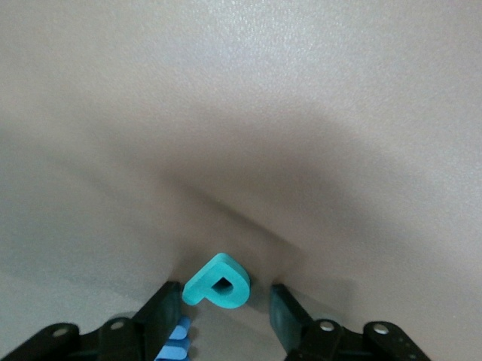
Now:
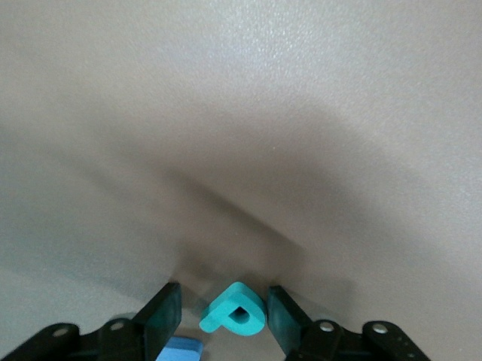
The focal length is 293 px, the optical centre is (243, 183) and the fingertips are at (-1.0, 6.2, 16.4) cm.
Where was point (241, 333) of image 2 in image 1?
[225, 306]
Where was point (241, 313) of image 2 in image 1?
[226, 286]
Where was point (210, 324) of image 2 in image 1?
[193, 296]
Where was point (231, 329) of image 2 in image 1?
[215, 301]
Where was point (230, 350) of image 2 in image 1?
[217, 327]
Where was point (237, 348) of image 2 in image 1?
[224, 324]
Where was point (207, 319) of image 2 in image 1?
[189, 290]
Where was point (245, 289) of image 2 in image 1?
[229, 259]
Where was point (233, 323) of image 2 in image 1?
[216, 295]
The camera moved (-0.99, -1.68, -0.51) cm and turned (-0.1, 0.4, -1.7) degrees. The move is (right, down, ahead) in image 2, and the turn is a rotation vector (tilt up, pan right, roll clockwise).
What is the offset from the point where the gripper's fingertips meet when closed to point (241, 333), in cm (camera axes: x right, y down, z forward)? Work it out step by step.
In image 1: (225, 306)
Lens distortion: small
With the camera's turn undone = (225, 306) rotated by (0.1, -0.4, 1.7) degrees = (219, 305)
Parallax in y = 305 - 333 = -28 px
Pixels from centre = 305 - 183 = 122 px
Depth = (focal length × move down - pixels from centre × move ahead) / parallax = (293 × (-1.68) - 122 × (-0.51)) / (-28) = (-492.24 - (-62.22)) / (-28) = -430.02 / (-28) = 15.4 cm
Right of the camera = (x - centre x) × depth / focal length = (241 - 243) × 15.4 / 293 = -0.1 cm
Down from the camera = (y - centre y) × depth / focal length = (333 - 183) × 15.4 / 293 = 7.9 cm
From the fingertips = (right, down, depth) - fingertips = (-0.1, 7.9, 15.4) - (-1.0, 6.2, 16.4) = (0.9, 1.7, -1.0) cm
Would closing now pinch that exact spot? maybe
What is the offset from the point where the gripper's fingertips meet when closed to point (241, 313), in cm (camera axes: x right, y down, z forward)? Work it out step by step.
In image 1: (226, 286)
Lens distortion: small
With the camera's turn undone = (226, 286) rotated by (0.1, -0.4, 1.7) degrees = (221, 285)
Parallax in y = 285 - 313 = -28 px
Pixels from centre = 285 - 183 = 102 px
Depth = (focal length × move down - pixels from centre × move ahead) / parallax = (293 × (-1.68) - 102 × (-0.51)) / (-28) = (-492.24 - (-52.02)) / (-28) = -440.22 / (-28) = 15.7 cm
Right of the camera = (x - centre x) × depth / focal length = (241 - 243) × 15.7 / 293 = -0.1 cm
Down from the camera = (y - centre y) × depth / focal length = (313 - 183) × 15.7 / 293 = 7.0 cm
From the fingertips = (right, down, depth) - fingertips = (-0.1, 7.0, 15.7) - (-1.0, 6.2, 16.4) = (0.9, 0.8, -0.7) cm
Would closing now pinch that exact spot? yes
